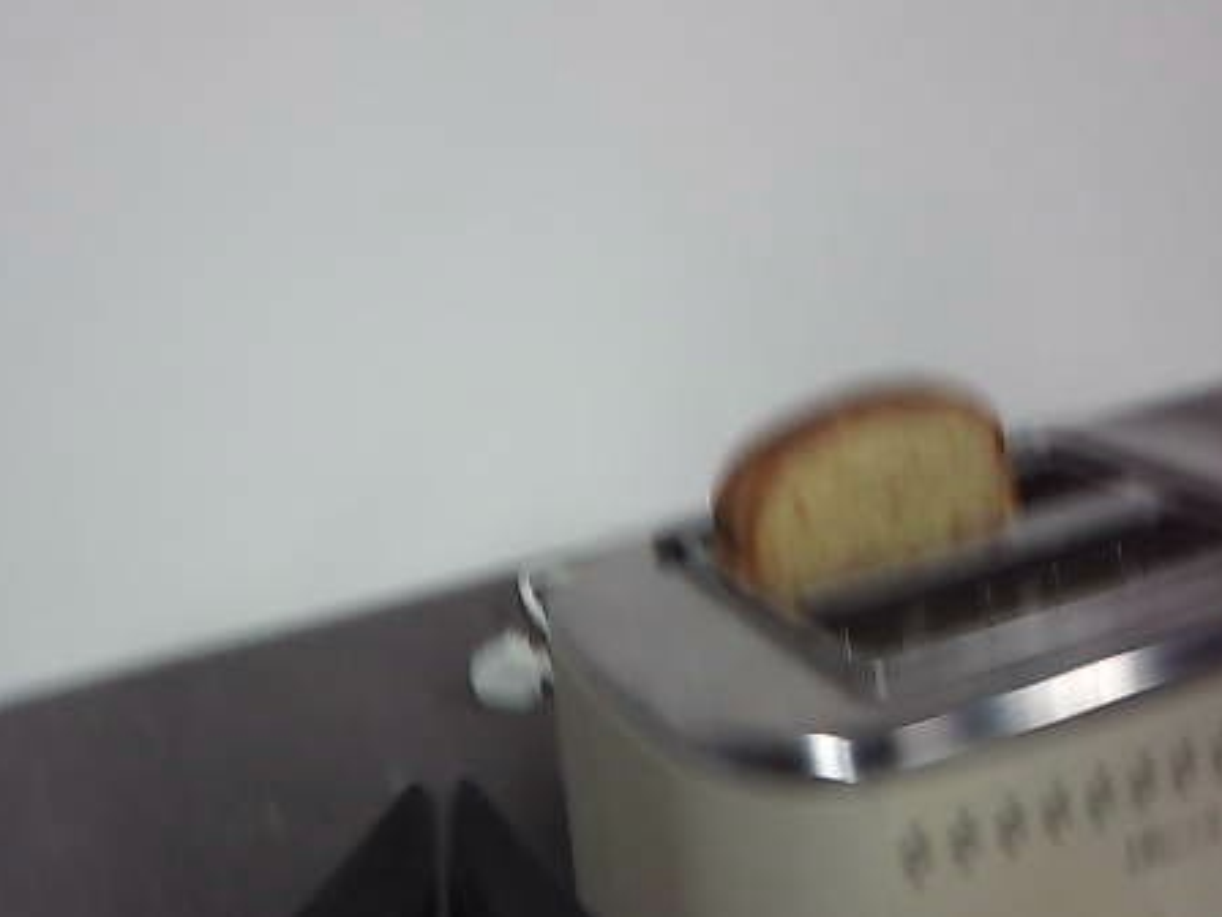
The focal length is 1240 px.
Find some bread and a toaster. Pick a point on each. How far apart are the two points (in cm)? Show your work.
Bread: at (887, 476), depth ~ 39.8 cm
Toaster: at (942, 831), depth ~ 30.9 cm
Difference across the image ~ 9.3 cm
Depth difference = 39.8 - 30.9 = 8.9 cm
Distance = sqrt(difference across the image**2 + depth difference**2) = sqrt(9.3**2 + 8.9**2) = 12.9 cm
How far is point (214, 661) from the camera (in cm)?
77.9
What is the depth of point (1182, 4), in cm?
86.1
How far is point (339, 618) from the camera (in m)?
0.808
